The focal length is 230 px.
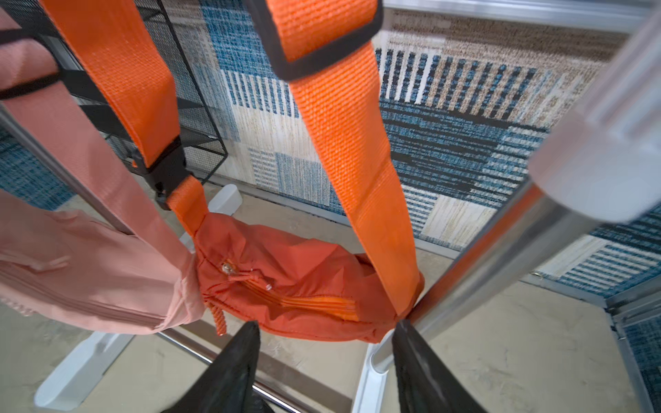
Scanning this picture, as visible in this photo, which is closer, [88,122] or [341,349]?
[88,122]

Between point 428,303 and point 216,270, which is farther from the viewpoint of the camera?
point 216,270

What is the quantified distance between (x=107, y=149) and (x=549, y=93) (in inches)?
17.91

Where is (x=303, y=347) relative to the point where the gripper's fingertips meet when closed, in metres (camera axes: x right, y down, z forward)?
(-0.037, 0.157, 0.266)

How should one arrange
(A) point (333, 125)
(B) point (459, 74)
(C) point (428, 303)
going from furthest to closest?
(B) point (459, 74) → (C) point (428, 303) → (A) point (333, 125)

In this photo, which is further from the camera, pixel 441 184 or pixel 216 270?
pixel 441 184

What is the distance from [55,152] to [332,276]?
0.771 feet

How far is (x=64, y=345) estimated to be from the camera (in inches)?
14.37

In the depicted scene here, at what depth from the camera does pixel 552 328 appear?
377 millimetres

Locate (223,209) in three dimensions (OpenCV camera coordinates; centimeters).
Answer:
(-21.6, 1.0, 48.7)

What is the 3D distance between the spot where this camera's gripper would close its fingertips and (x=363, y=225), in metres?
0.046

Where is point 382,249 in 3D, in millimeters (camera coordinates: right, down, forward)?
(29, 22, 122)

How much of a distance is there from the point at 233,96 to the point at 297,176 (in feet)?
0.633

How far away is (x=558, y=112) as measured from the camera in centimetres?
28.0

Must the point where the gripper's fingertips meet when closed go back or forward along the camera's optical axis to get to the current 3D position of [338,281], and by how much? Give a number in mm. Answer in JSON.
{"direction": "forward", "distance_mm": 143}

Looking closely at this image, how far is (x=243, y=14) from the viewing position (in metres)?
0.339

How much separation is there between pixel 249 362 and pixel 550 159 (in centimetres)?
10.5

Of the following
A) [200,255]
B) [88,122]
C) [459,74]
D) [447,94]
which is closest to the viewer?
[88,122]

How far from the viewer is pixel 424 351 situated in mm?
70

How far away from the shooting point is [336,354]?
35.5 centimetres

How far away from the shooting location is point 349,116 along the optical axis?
81mm

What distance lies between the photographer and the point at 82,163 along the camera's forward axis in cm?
17.2

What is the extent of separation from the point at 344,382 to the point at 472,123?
388 millimetres

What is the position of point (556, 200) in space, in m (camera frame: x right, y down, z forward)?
(0.064, -0.001, 0.065)

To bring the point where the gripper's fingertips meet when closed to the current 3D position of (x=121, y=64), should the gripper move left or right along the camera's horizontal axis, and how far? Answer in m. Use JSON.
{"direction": "left", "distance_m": 0.121}

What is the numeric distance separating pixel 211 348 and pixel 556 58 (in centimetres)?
56.6

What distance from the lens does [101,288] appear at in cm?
27.1
